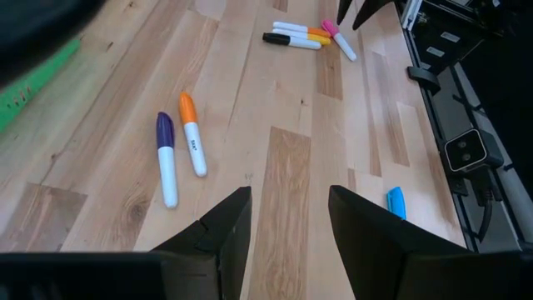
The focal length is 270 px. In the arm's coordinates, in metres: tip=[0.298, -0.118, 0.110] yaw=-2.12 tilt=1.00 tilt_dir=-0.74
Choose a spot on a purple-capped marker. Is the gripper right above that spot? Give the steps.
Purple-capped marker: at (166, 158)
Where the gripper would land: (236, 267)
Error right in the picture ≈ -0.067 m
Error up in the picture ≈ 0.077 m
Picture right, in the arm's axes = (cos(yaw), sin(yaw)) = (cos(-2.12), sin(-2.12)) = (-0.522, -0.853)
Picture up, in the arm's axes = (-sin(yaw), cos(yaw)) = (0.853, -0.522)
Move = error right × picture right + error up × picture up = -0.067 × (-0.522, -0.853) + 0.077 × (0.853, -0.522) = (0.101, 0.017) m
New position = tip + move = (0.298, -0.118) + (0.101, 0.017) = (0.399, -0.101) m
Length of the move = √(0.101² + 0.017²) = 0.102 m
Lined up (within 0.02 m)? 0.102 ≥ 0.02, so no
